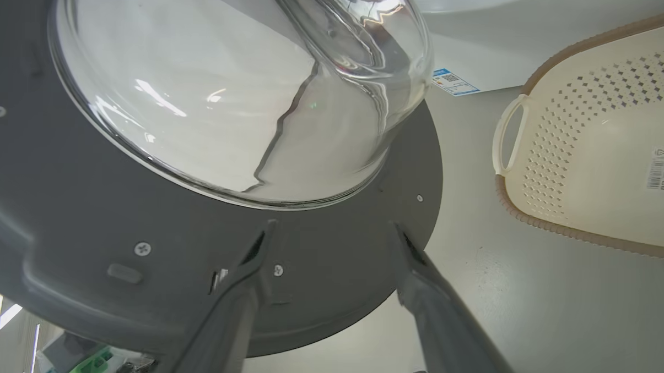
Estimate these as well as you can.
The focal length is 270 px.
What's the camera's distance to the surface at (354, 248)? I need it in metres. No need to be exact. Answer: 0.21 metres
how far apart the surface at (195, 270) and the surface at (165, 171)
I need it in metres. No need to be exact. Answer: 0.06 metres
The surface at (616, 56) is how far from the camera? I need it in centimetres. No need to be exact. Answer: 30 centimetres
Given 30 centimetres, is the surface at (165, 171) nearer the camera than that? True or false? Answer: True
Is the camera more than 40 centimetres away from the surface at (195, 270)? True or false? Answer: False
